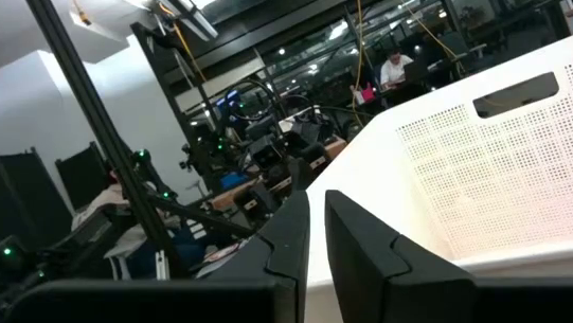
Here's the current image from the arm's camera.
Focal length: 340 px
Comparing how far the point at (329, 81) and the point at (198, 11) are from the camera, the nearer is the point at (198, 11).
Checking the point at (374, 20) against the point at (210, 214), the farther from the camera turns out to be the point at (374, 20).
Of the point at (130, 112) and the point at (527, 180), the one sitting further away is the point at (130, 112).
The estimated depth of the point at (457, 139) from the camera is 0.38 m.
